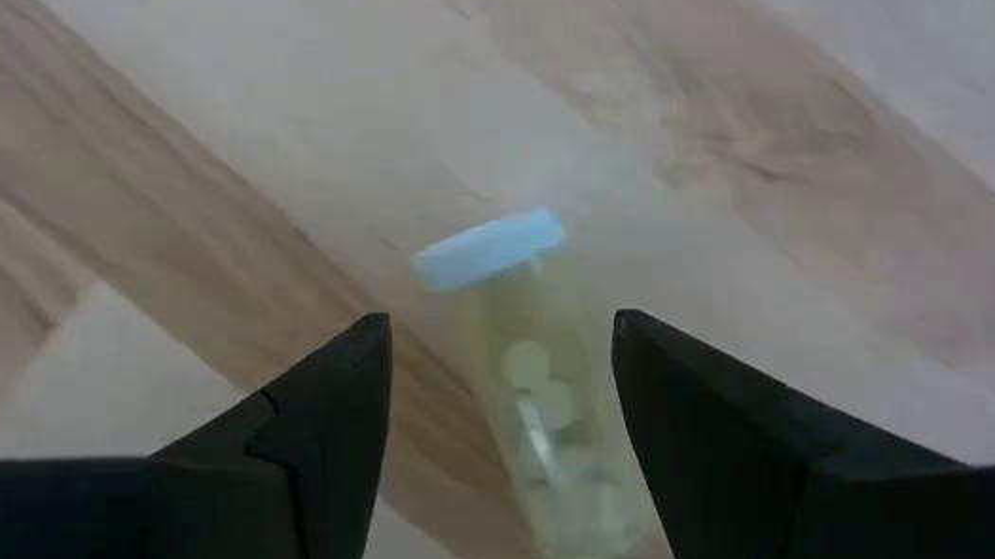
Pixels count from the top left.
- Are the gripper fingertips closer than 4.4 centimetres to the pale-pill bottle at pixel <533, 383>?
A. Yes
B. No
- A
